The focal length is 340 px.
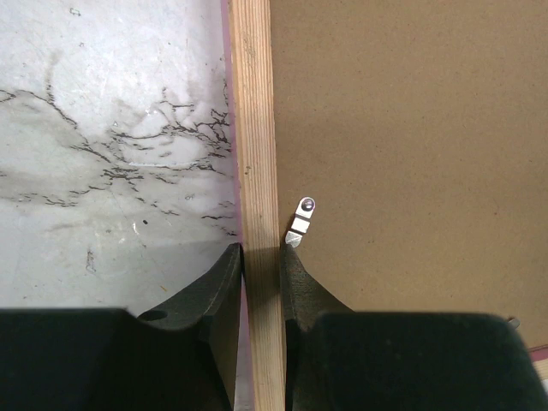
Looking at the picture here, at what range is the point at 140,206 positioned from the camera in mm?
142

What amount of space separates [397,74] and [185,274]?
131 mm

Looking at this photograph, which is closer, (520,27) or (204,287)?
(204,287)

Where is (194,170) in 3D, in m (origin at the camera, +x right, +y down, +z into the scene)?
(-0.035, -0.017, 0.144)

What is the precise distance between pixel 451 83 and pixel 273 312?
13.5 centimetres

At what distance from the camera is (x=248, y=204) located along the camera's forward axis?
0.453 feet

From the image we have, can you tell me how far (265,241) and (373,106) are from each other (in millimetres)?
77

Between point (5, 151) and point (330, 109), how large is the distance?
0.129 m

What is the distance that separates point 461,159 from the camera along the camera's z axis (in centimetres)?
16.6

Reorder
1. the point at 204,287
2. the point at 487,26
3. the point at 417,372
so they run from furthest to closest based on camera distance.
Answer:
the point at 487,26, the point at 204,287, the point at 417,372

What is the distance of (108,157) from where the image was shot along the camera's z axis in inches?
5.30

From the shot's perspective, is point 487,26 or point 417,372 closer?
point 417,372

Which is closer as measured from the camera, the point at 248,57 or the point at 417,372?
the point at 417,372

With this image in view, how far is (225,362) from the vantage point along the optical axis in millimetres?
84

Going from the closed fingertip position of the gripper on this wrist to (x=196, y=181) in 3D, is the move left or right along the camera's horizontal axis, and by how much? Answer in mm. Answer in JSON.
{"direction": "left", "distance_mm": 28}

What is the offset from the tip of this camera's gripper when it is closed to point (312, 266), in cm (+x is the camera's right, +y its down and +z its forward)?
(2.4, 0.8, 1.1)

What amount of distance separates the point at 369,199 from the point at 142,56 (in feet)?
0.376

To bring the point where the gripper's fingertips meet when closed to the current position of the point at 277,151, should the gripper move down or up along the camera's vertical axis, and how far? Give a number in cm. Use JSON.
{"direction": "up", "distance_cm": 4.4}

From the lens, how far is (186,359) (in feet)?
0.171

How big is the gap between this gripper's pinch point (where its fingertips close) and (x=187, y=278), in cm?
3.7

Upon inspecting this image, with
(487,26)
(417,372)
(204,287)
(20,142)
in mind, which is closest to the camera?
(417,372)

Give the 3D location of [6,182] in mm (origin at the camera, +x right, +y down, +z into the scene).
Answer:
(-104, -10, 128)

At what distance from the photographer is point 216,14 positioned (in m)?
0.133

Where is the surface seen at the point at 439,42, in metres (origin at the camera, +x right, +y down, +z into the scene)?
(0.073, -0.075, 0.150)

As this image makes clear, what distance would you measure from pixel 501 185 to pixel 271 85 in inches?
5.22

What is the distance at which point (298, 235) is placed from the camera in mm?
154

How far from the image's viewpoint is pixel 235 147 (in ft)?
0.432
